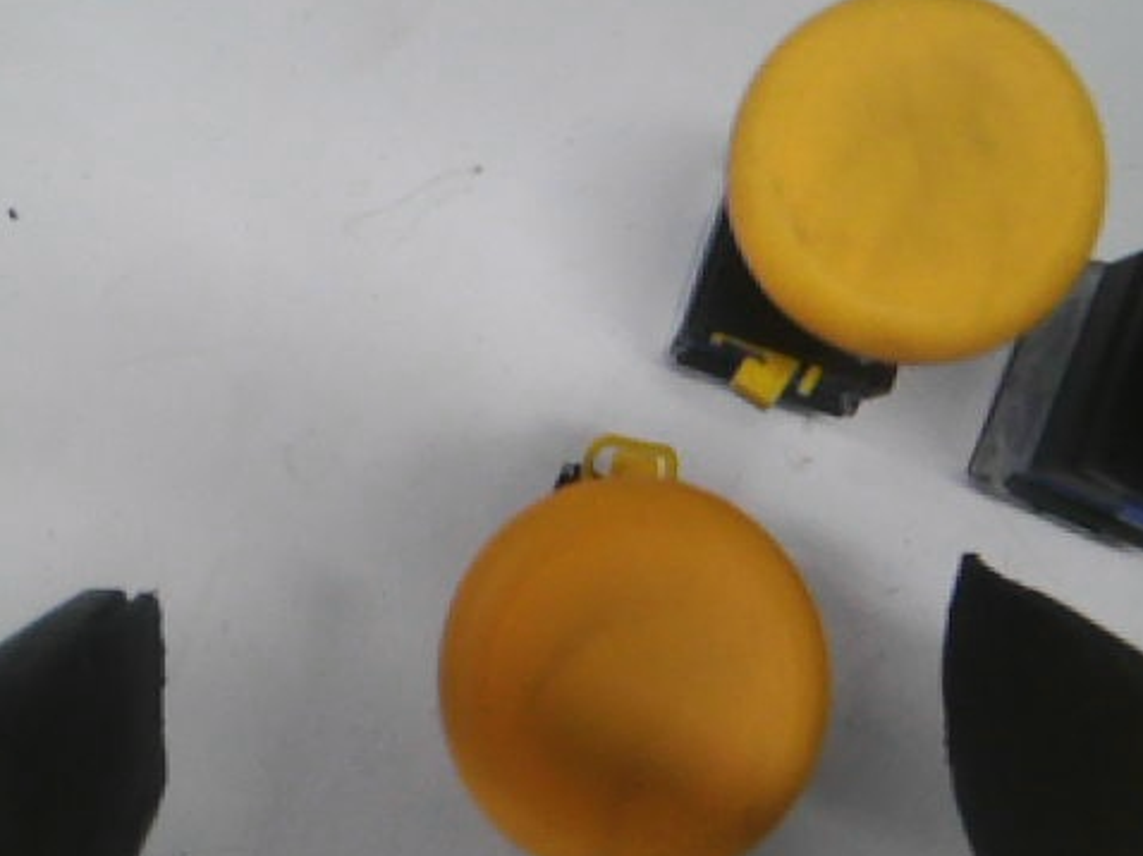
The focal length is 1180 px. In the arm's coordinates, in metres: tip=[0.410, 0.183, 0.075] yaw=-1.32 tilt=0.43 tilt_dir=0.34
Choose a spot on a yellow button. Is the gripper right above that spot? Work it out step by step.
Yellow button: at (919, 154)
Going straight down, the gripper lands at: (552, 734)
Gap right in the picture ≈ 0.034 m
Gap up in the picture ≈ 0.058 m
Picture right, in the arm's axes = (cos(yaw), sin(yaw)) = (cos(-1.32), sin(-1.32)) = (0.248, -0.969)
Picture up, in the arm's axes = (-sin(yaw), cos(yaw)) = (0.969, 0.248)
Move = gap right * picture right + gap up * picture up = 0.034 * (0.248, -0.969) + 0.058 * (0.969, 0.248) = (0.065, -0.019) m
Goal = tip + move = (0.410, 0.183) + (0.065, -0.019) = (0.475, 0.164) m
Length of the move = sqrt(0.065^2 + (-0.019)^2) = 0.068 m
Lined up (within 0.02 m)? 0.068 >= 0.02, so no
